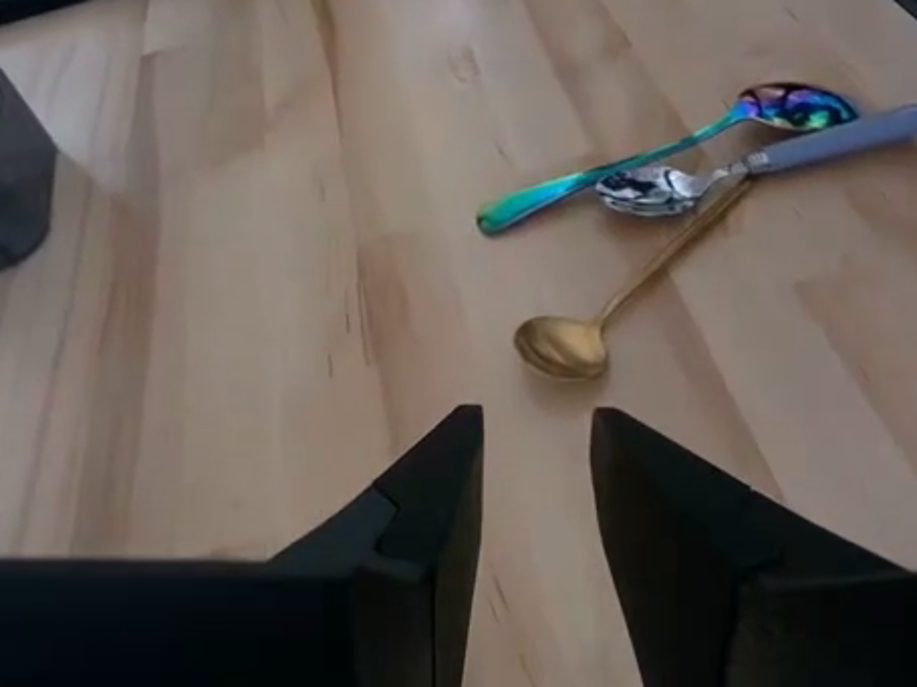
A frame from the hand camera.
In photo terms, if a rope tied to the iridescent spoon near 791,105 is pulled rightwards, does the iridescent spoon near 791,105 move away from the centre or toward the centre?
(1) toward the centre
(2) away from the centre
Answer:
2
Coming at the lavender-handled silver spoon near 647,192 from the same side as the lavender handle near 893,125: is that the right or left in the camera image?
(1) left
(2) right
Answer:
2
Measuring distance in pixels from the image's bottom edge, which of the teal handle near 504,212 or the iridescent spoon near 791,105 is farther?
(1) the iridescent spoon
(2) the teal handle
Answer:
1
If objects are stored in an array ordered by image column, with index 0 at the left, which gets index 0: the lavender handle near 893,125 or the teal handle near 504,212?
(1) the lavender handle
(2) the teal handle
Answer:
2
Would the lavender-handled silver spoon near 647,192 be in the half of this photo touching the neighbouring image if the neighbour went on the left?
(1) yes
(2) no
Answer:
2
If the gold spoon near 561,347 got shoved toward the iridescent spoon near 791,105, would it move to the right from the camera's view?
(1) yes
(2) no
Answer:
1
